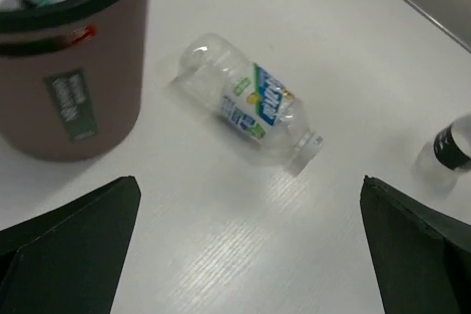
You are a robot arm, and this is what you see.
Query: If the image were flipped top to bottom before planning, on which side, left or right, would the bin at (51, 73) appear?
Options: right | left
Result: left
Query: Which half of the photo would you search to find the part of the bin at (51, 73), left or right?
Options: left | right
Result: left
